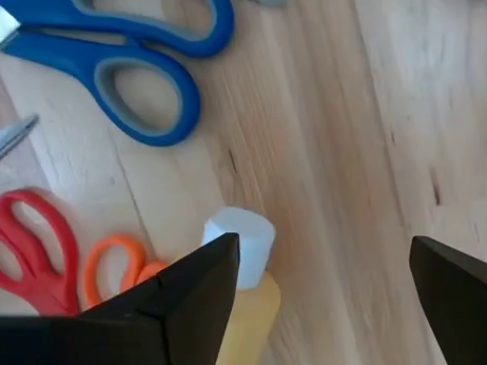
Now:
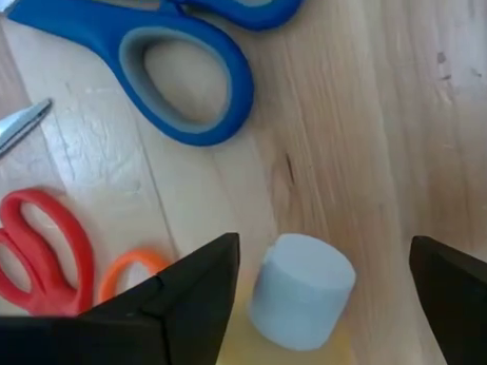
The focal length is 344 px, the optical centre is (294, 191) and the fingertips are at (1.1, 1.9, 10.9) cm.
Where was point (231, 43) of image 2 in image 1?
[180, 68]
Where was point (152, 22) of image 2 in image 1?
[119, 54]
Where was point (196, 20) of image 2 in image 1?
[153, 51]
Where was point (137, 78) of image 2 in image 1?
[109, 96]
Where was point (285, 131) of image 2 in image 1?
[226, 133]
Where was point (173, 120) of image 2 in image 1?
[139, 128]
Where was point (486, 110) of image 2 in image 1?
[369, 108]
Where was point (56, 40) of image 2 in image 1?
[41, 68]
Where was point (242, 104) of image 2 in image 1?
[192, 113]
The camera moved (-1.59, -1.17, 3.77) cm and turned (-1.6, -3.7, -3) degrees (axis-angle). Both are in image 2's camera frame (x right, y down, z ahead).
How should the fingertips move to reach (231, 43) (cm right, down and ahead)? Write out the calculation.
In image 1: (180, 68)
Lens distortion: small
With the camera's turn undone = (180, 68) rotated by (1.6, 3.7, 3) degrees = (210, 54)
Shift in x = 210 - 231 = -21 px
Pixels from centre = 210 - 294 = -84 px
Depth = (focal length * move right - pixels from centre * move ahead) / shift = (344 * (-1.59) - (-84) * 3.77) / (-21) = (-546.96 - (-316.68)) / (-21) = -230.28 / (-21) = 11.0 cm
Right of the camera = (x - centre x) * depth / focal length = (231 - 294) * 11.0 / 344 = -2.0 cm
Down from the camera = (y - centre y) * depth / focal length = (43 - 191) * 11.0 / 344 = -4.7 cm
From the fingertips = (right, down, depth) - fingertips = (-2.0, -4.7, 11.0) - (1.1, 1.9, 10.9) = (-3.1, -6.6, 0.1) cm
Would the fingertips close on that exact spot? no
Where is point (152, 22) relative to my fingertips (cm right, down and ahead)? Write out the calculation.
In image 1: (119, 54)
Lens distortion: small, but there's too little parallax to triangulate reliably
Estimated depth ≈ 11.0 cm
Right of the camera = (x - centre x) * depth / focal length = (152 - 294) * 11.0 / 344 = -4.5 cm
Down from the camera = (y - centre y) * depth / focal length = (22 - 191) * 11.0 / 344 = -5.4 cm
From the fingertips = (right, down, depth) - fingertips = (-4.5, -5.4, 11.0) - (1.1, 1.9, 10.9) = (-5.6, -7.3, 0.1) cm
Would the fingertips close on that exact spot? no
